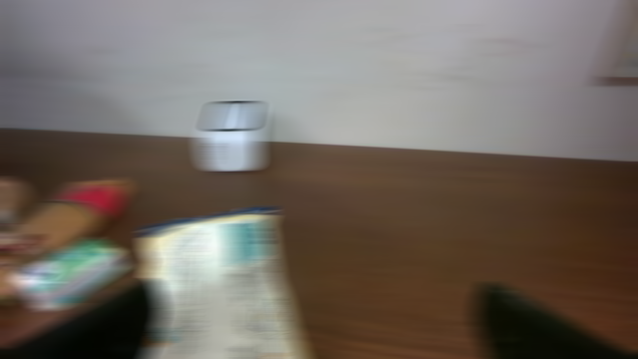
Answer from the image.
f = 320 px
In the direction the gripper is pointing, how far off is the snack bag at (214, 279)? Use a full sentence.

The fingertips would draw level with the snack bag at (214, 279) after a forward move of 6.1 inches.

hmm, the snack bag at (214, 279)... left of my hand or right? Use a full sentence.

In the photo, the snack bag at (214, 279) is found to the left of the gripper.

